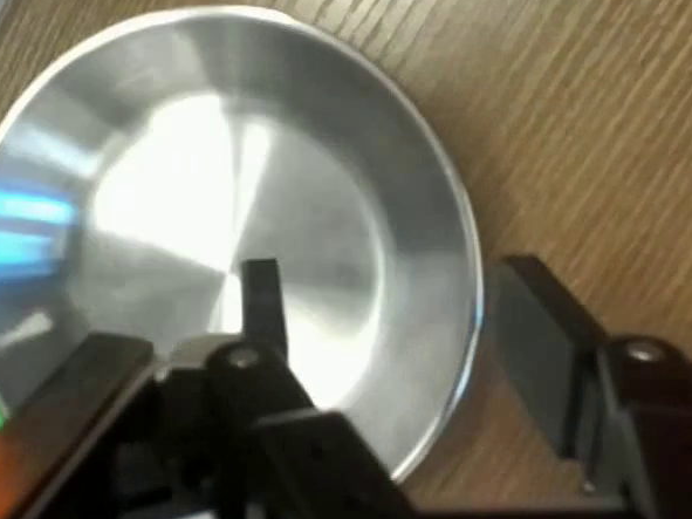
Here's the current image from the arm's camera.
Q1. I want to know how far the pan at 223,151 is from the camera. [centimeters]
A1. 22.9 cm

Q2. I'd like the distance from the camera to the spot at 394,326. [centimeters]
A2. 22.6 cm

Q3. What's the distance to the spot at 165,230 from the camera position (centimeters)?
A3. 23.3 cm

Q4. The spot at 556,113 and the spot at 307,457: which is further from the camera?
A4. the spot at 556,113

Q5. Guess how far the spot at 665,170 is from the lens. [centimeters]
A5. 22.6 cm

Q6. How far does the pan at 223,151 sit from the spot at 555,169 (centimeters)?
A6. 8.8 cm

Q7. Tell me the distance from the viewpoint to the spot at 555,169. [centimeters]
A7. 23.2 cm

